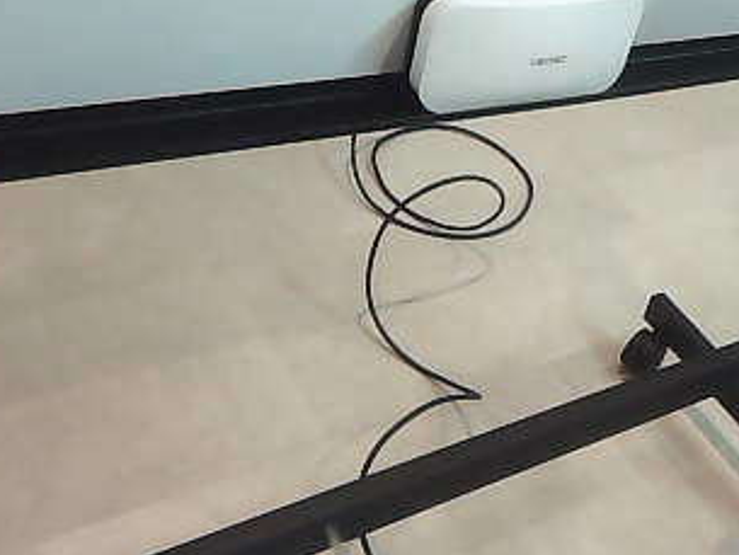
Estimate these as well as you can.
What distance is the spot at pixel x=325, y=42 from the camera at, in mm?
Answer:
In camera coordinates, the spot at pixel x=325, y=42 has a depth of 516 mm.
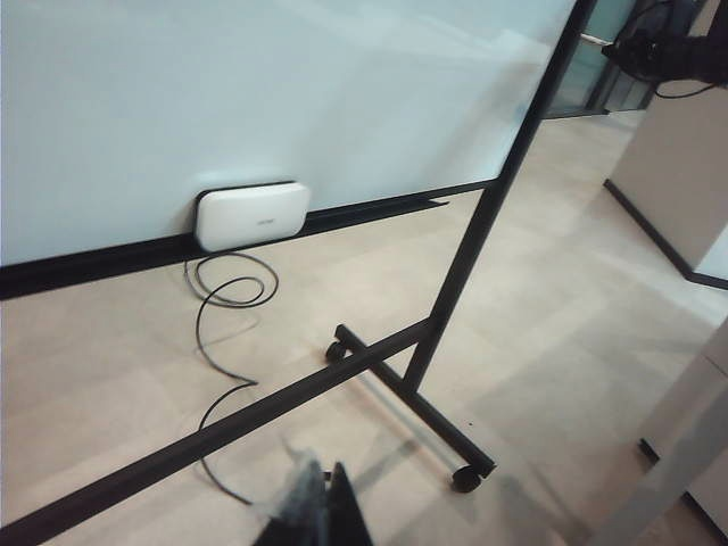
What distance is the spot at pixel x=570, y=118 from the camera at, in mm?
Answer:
In camera coordinates, the spot at pixel x=570, y=118 has a depth of 4876 mm.
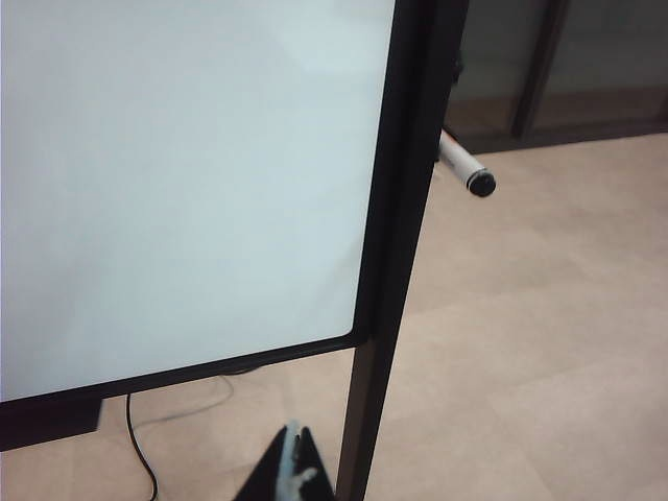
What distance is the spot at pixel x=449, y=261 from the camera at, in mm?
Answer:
In camera coordinates, the spot at pixel x=449, y=261 has a depth of 1687 mm.
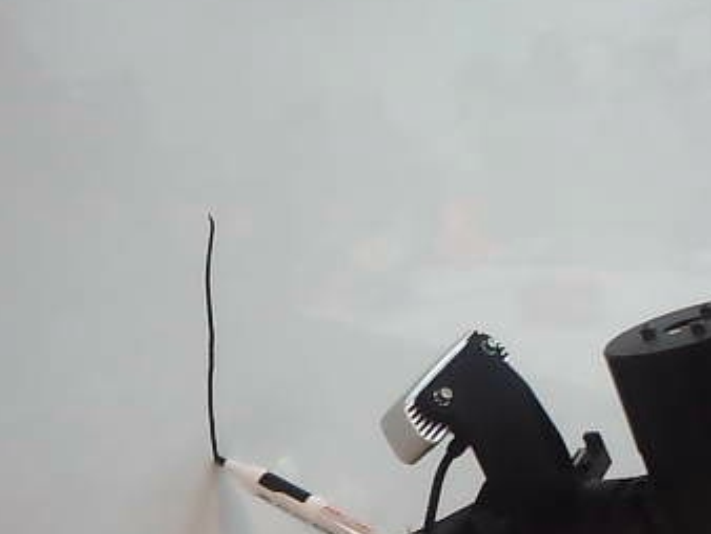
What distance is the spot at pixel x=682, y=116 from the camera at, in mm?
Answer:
In camera coordinates, the spot at pixel x=682, y=116 has a depth of 661 mm.
